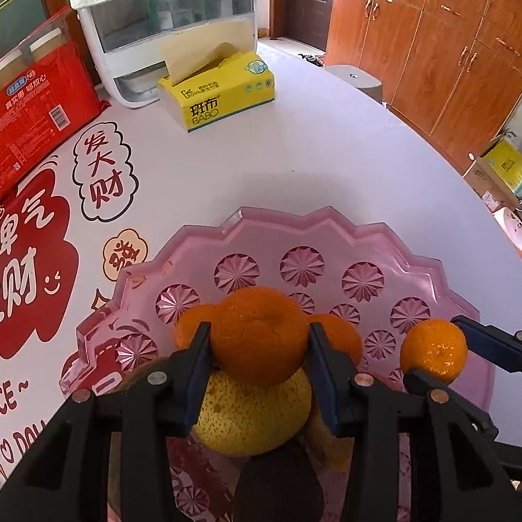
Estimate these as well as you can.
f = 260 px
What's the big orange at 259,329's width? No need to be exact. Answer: ~39 millimetres
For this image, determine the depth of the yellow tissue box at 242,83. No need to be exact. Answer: ~266 millimetres
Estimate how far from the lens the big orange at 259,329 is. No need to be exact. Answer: ~96 millimetres
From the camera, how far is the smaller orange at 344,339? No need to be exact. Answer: ~141 millimetres
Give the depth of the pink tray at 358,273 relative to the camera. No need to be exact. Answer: ~165 millimetres
